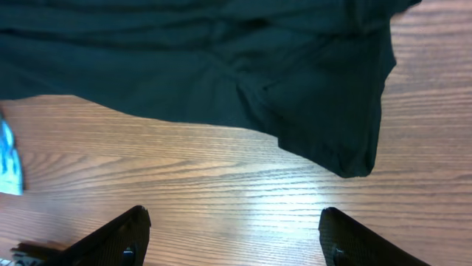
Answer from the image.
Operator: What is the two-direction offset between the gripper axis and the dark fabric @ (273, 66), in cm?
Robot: 4.0 cm to the right, 2.9 cm up
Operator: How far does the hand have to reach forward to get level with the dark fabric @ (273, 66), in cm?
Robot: 18.8 cm
